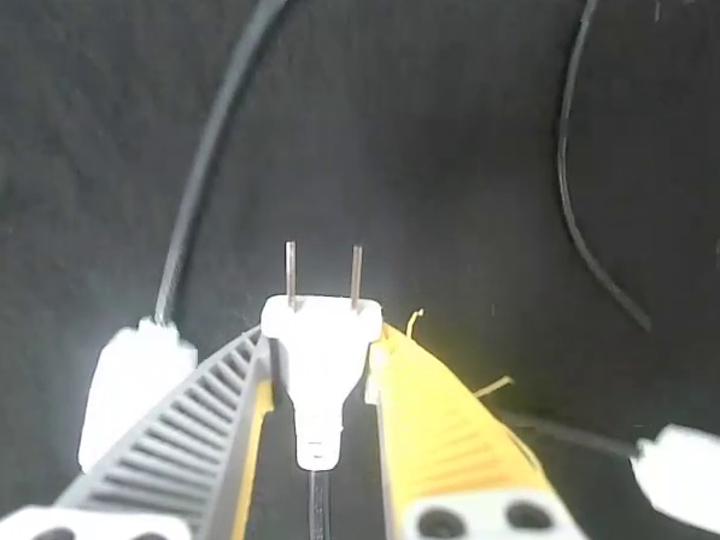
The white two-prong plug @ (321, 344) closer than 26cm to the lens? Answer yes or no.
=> yes
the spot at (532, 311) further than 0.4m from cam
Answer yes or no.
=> no
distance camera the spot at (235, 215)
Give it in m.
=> 0.172m
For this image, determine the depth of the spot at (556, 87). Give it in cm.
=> 16.4cm
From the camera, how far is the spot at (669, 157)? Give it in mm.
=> 173mm
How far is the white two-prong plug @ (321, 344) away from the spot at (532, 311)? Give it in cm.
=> 9.5cm
